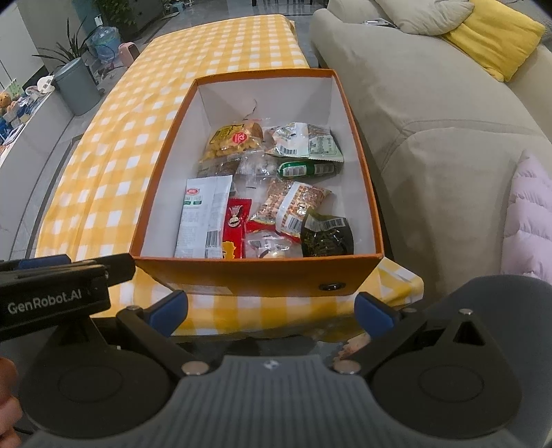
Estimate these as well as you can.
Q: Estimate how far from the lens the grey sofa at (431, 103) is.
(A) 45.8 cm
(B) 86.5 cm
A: A
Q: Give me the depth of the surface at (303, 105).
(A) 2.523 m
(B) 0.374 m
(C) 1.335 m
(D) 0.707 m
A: B
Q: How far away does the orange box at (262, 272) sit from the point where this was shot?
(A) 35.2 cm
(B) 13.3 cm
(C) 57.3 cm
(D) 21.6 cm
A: D
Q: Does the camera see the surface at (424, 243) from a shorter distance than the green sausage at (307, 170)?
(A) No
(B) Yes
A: A
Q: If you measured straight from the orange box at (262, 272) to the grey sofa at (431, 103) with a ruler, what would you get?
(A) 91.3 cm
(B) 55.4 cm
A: B
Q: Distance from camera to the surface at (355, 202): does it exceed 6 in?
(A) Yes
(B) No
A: A
